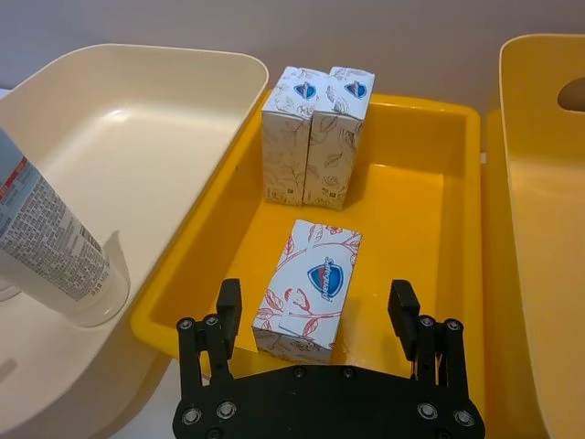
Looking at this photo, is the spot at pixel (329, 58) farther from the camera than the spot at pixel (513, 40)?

Yes

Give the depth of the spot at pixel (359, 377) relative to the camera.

4.7 inches

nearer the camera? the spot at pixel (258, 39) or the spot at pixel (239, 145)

The spot at pixel (239, 145)

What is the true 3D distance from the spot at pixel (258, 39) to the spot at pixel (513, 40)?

8.4 inches

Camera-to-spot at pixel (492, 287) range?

6.9 inches

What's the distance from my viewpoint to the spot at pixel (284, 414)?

4.2 inches

